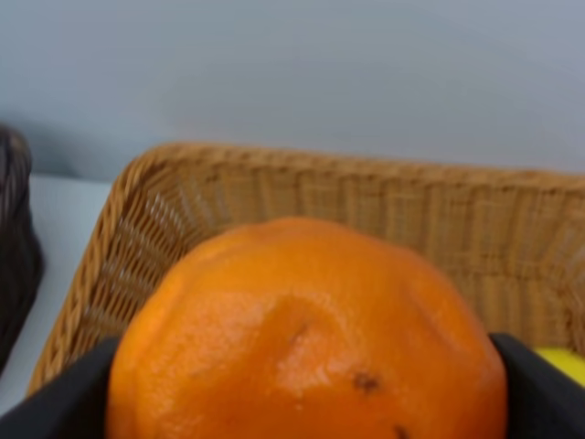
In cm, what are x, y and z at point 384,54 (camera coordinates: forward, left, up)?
(27.0, -4.5, 8.2)

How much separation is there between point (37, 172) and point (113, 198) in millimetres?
139

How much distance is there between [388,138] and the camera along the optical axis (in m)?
0.316

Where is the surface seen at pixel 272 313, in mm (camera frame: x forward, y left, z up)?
(84, 3, -14)

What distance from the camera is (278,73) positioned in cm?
29.2

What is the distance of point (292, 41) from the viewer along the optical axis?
0.274 meters

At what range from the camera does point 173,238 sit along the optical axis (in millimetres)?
349

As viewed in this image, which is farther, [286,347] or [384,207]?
[384,207]

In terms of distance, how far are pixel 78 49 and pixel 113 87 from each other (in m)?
0.028

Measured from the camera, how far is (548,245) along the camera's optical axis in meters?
0.311

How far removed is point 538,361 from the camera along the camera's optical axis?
105 mm

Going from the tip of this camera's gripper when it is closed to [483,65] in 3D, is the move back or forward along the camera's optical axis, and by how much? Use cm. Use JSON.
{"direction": "forward", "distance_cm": 14.5}

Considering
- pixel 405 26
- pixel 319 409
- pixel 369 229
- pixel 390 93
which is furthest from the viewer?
pixel 369 229

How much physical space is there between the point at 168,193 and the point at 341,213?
105 mm

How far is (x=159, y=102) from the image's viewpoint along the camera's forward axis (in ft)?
1.076

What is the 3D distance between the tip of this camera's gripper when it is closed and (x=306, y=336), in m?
0.038

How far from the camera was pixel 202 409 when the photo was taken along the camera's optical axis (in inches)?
3.19

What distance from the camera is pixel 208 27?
0.276 m

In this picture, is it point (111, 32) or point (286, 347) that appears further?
point (111, 32)

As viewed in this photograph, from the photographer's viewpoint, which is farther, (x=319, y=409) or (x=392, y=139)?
(x=392, y=139)

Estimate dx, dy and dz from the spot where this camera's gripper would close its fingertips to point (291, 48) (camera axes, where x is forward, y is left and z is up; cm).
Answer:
(15.8, 0.5, 11.8)

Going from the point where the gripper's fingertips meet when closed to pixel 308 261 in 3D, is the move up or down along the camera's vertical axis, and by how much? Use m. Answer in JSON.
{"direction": "up", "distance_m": 0.024}

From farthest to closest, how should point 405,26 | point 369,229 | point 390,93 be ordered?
point 369,229, point 390,93, point 405,26

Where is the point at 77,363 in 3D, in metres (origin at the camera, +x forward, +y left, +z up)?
(0.105, 0.041, -0.027)

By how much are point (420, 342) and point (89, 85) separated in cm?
29.6

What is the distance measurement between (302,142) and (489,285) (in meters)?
0.141

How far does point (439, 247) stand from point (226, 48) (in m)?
0.165
